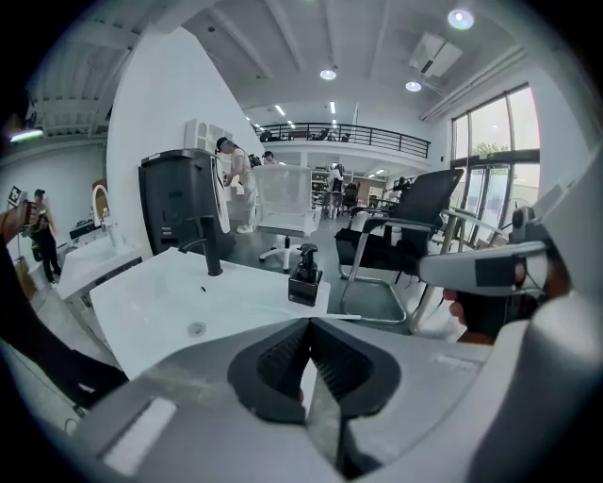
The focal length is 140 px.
range to the spot at pixel (358, 130) = 4.23 meters
the spot at pixel (266, 208) distance from lens = 1.12 meters
the spot at pixel (239, 319) depth = 0.26 meters
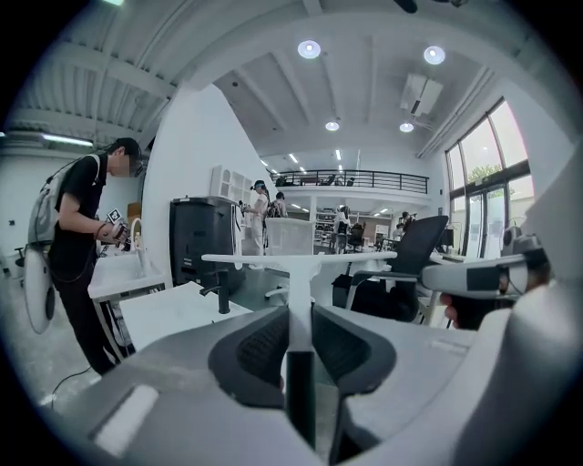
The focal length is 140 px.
range to the spot at pixel (419, 232) = 0.69 meters
the spot at pixel (297, 196) distance from lens = 5.95 meters
the spot at pixel (250, 202) depth = 3.23 meters
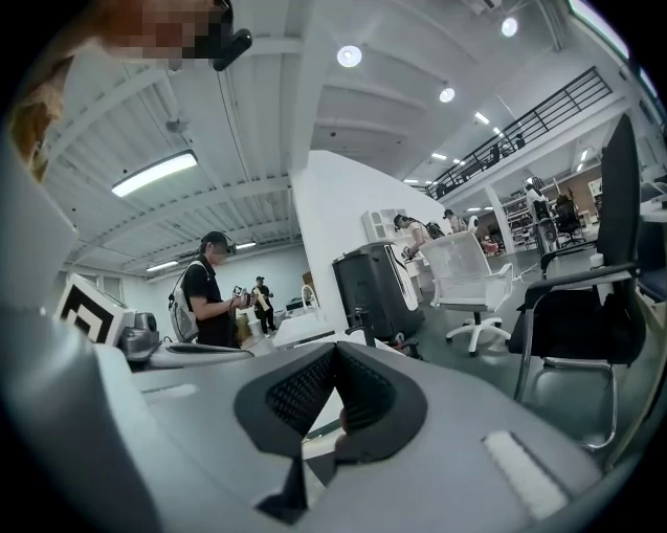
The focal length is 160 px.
range to the spot at pixel (242, 325) = 4.28 meters
the spot at pixel (218, 222) distance from lens = 3.06 meters
the spot at pixel (438, 333) depth = 1.28 meters
